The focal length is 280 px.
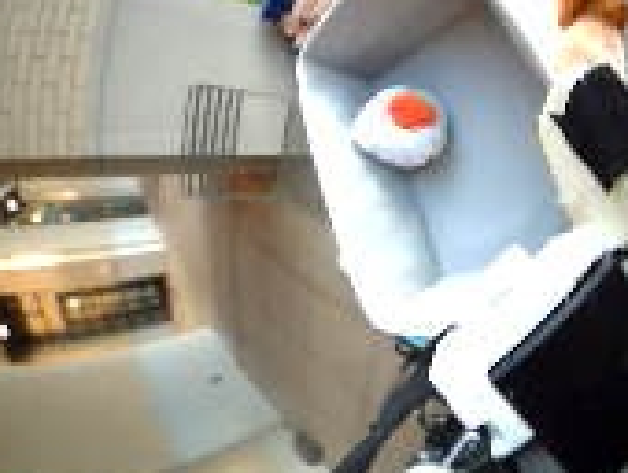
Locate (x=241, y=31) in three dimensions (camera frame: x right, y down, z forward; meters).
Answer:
(-0.403, -0.986, 1.158)

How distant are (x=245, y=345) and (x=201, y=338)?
47.74 inches

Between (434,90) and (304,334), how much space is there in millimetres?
2179

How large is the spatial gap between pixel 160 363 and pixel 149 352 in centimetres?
26.9

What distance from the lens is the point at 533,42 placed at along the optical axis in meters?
0.12

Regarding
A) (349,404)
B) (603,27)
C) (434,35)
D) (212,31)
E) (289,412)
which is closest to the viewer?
(603,27)

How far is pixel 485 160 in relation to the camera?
291 millimetres

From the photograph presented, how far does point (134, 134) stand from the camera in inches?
42.29

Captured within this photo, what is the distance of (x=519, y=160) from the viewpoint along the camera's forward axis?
26.0cm

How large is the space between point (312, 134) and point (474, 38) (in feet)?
0.81

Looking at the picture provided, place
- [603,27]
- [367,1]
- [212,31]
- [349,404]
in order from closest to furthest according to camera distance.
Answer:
[603,27] < [367,1] < [212,31] < [349,404]

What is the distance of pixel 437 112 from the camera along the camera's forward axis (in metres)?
0.29

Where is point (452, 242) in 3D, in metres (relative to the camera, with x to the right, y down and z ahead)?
(0.181, 0.013, 0.348)

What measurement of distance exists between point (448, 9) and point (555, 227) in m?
0.30

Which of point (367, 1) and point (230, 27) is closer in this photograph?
point (367, 1)

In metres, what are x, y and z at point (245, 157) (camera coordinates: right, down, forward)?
(-0.371, -0.406, 1.453)

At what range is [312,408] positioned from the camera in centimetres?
246.5

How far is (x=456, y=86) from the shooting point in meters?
0.30

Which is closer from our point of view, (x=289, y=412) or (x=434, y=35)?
(x=434, y=35)

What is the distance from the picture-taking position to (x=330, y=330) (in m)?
1.98

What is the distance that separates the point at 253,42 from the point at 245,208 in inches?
64.40

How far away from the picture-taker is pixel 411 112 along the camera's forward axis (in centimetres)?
28.6
